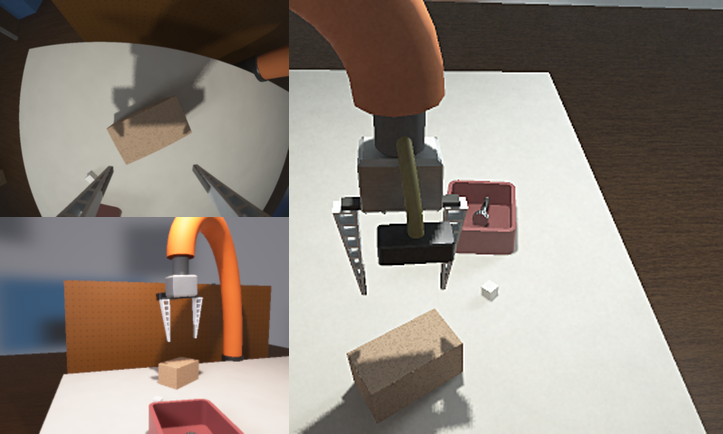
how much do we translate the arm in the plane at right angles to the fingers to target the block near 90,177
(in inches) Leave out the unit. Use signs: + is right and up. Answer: -4.9, -3.7
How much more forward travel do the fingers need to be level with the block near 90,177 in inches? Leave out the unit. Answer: 4.2
